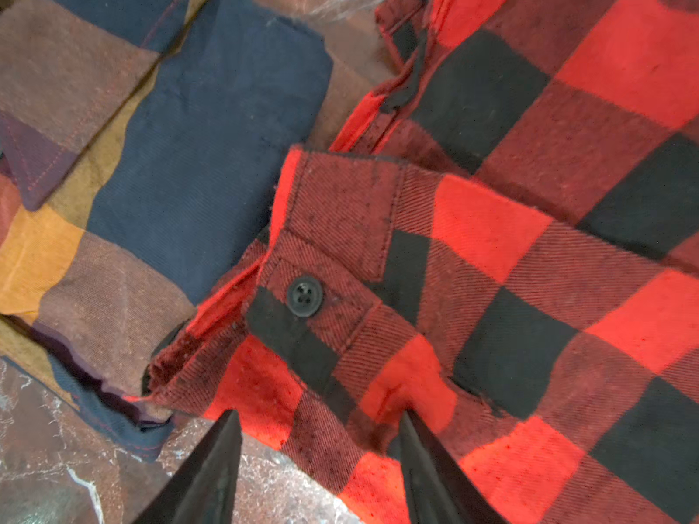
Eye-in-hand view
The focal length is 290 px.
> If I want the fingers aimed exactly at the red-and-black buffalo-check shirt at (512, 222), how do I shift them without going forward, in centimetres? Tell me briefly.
Go 6.2 cm to the right and 5.6 cm up.
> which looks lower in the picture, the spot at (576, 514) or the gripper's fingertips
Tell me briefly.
The spot at (576, 514) is lower in the picture.
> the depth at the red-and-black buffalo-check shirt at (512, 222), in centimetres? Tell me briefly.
It's roughly 9.3 cm from the lens.
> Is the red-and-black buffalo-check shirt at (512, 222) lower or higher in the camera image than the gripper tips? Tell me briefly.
In the camera image, the red-and-black buffalo-check shirt at (512, 222) appears higher than the gripper tips.
